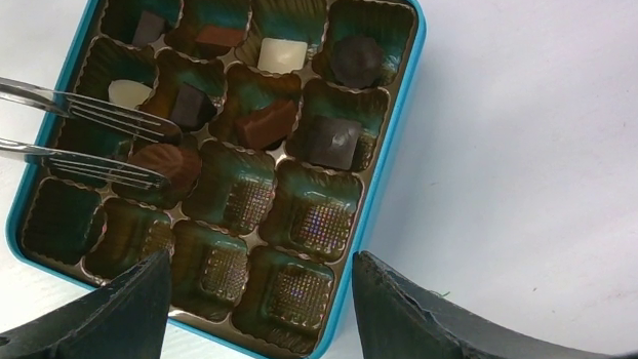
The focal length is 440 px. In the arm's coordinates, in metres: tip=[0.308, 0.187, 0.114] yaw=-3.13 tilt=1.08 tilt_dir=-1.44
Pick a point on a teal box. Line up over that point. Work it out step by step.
Teal box: pixel (262, 233)
Where the gripper would land: (302, 271)
Gap right in the image ≈ -0.015 m
Gap up in the image ≈ 0.017 m
Image right, in the arm's axes = (cos(yaw), sin(yaw)) = (cos(-3.13), sin(-3.13)) = (-1.000, -0.012)
Image up, in the arm's axes = (-sin(yaw), cos(yaw)) = (0.012, -1.000)
Move = gap right × image right + gap up × image up = -0.015 × (-1.000, -0.012) + 0.017 × (0.012, -1.000) = (0.015, -0.017) m
Target = tip + move = (0.308, 0.187) + (0.015, -0.017) = (0.323, 0.170) m
Length of the move = √(0.015² + (-0.017)²) = 0.023 m
Lined up before moving (within 0.02 m)? 0.023 ≥ 0.02, so no
